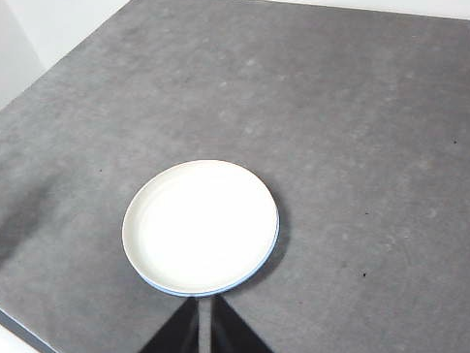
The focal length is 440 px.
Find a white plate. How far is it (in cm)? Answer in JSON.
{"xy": [200, 230], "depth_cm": 57.6}
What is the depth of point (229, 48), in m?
0.831
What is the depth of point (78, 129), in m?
0.785
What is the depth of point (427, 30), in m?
0.731
